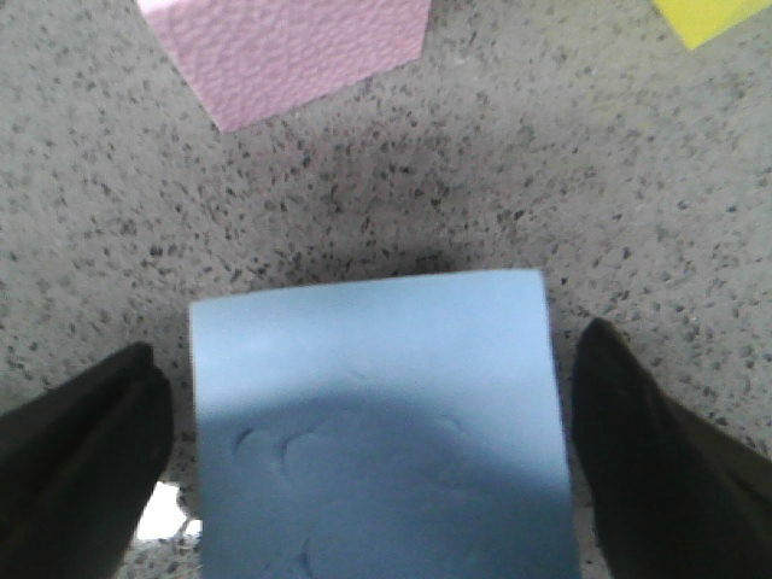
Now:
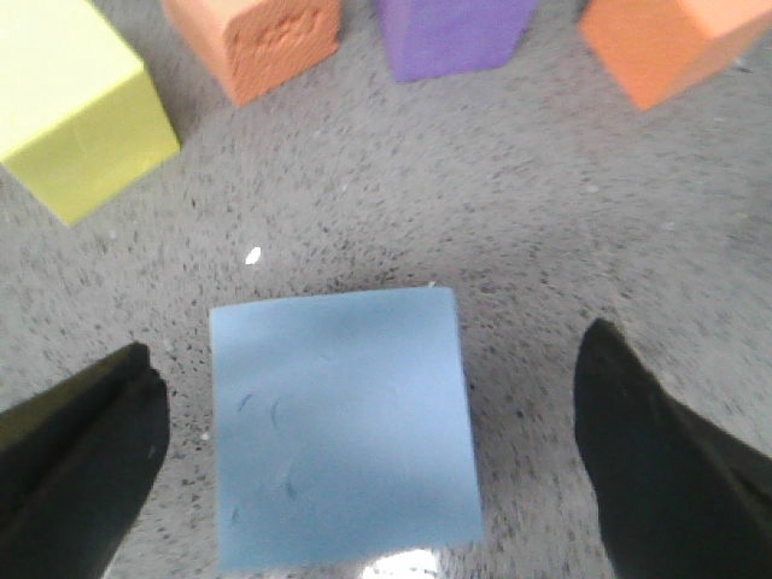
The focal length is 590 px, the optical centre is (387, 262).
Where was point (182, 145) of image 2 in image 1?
out of view
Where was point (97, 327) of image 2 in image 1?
[730, 211]
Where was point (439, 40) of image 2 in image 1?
out of view
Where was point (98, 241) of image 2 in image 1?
[732, 81]
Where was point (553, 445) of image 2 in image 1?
out of view
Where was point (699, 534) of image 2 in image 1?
on the gripper
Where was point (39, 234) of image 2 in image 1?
[648, 53]
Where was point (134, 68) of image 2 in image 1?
out of view
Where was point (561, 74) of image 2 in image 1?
out of view
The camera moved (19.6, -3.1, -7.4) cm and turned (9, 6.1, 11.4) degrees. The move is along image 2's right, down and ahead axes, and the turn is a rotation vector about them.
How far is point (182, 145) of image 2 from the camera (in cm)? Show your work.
In image 1: out of view, so can't triangulate
Depth ≈ 27.7 cm
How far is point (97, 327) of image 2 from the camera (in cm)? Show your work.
In image 1: (730, 211)
Lens distortion: small
Without the rotation = (730, 211) rotated by (-9, -6.1, -11.4) degrees = (642, 247)
Parallax in x = 642 - 97 = 545 px
Pixels from centre = 642 - 387 = 255 px
Depth = (focal length * move right - pixels from centre * move ahead) / parallax = (590 * 19.6 - 255 * (-7.4)) / 545 = (11564 - (-1887)) / 545 = 13451 / 545 = 24.7 cm
